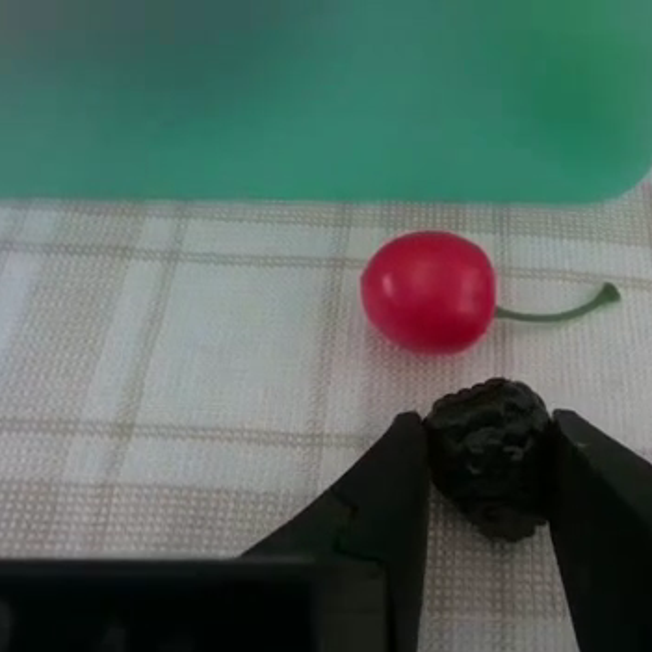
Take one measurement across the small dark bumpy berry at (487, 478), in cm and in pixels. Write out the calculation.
Actual span ~ 2.6 cm
Endpoints: (487, 381), (487, 535)
Span in pixels = 535 - 381 = 154 px
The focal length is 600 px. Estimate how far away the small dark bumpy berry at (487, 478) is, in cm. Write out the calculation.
Depth = focal length * actual span / span in pixels = 600 * 2.6 / 154 = 10.1 cm
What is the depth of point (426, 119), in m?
0.114
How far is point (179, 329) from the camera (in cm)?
12.3
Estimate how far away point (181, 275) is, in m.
0.129
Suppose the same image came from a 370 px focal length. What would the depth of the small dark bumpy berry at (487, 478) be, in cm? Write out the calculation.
Depth = focal length * actual span / span in pixels = 370 * 2.6 / 154 = 6.2 cm
